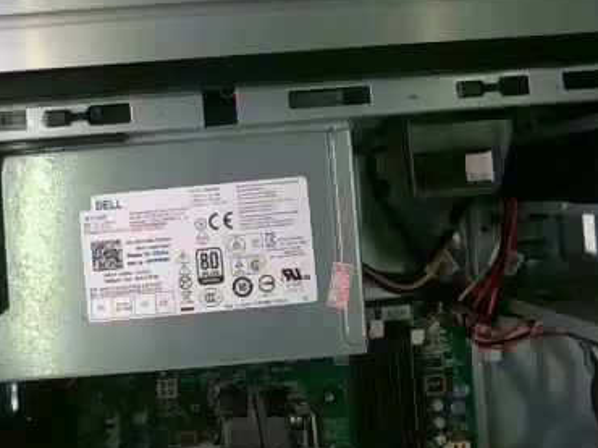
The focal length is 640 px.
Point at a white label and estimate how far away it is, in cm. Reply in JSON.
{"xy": [204, 248], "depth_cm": 21.5}
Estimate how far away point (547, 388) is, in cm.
36.8
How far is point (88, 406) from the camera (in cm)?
35.1
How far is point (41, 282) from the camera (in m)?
0.214
